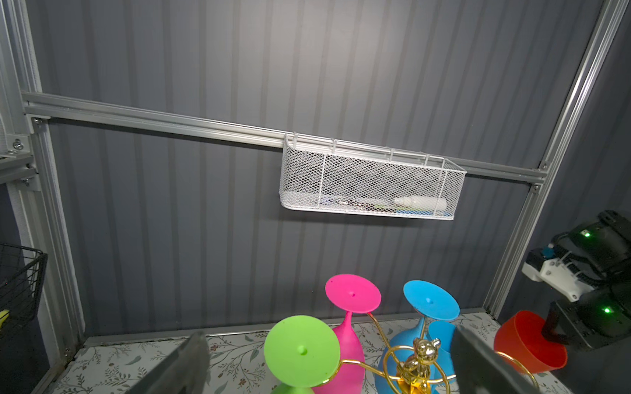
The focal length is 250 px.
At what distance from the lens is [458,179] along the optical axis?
0.518 meters

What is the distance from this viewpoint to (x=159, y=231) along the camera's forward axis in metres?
0.557

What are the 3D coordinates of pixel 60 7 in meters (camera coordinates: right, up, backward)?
(-0.402, 0.279, -0.424)

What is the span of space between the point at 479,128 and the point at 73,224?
944 millimetres

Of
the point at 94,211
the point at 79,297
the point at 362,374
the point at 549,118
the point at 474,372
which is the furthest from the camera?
the point at 549,118

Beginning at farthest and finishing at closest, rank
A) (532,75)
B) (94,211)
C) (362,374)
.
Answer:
(532,75)
(94,211)
(362,374)

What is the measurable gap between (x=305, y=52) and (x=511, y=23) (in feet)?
1.616

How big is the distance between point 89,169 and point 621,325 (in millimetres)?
879

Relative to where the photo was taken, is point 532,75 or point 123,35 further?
point 532,75

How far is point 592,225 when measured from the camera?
1.039ft

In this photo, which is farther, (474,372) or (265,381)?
(265,381)

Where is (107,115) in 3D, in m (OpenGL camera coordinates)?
(-0.364, 0.134, -0.461)

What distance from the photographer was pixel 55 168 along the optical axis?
1.593 ft

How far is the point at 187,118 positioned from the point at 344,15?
1.175ft

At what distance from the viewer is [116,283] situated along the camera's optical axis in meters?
0.575

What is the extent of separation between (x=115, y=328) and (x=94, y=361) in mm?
88

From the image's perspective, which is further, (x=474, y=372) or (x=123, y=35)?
(x=123, y=35)

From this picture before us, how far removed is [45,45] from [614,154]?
1185 mm

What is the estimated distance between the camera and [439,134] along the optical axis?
61.3 cm

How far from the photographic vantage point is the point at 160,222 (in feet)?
1.812

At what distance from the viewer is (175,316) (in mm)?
629

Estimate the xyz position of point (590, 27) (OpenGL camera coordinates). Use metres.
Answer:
(0.709, 0.409, -0.603)

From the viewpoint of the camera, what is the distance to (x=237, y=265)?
619mm
